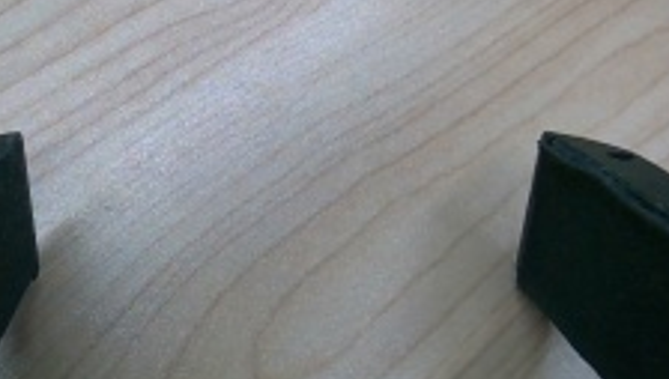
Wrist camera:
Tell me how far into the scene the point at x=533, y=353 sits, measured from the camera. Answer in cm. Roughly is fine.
10
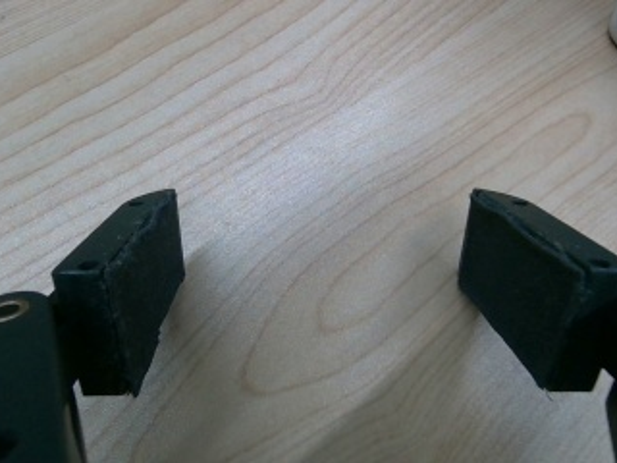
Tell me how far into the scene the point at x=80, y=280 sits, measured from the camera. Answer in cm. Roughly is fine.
6
